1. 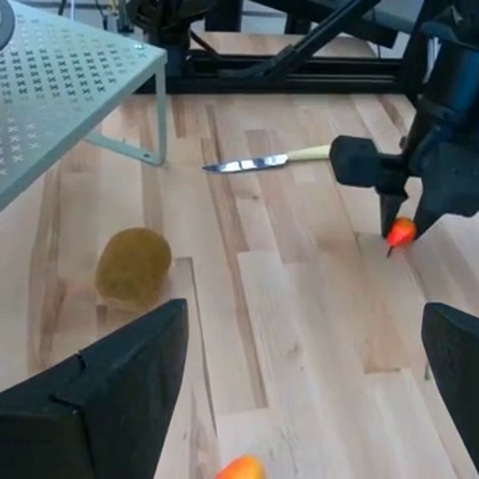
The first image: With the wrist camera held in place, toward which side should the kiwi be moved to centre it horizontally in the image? right
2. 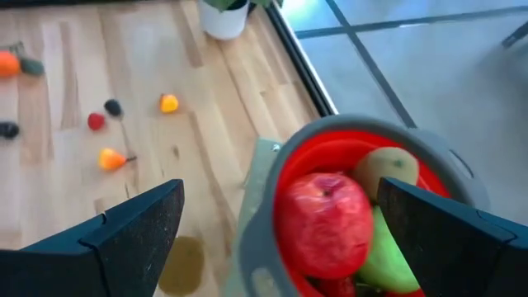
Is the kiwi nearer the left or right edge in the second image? right
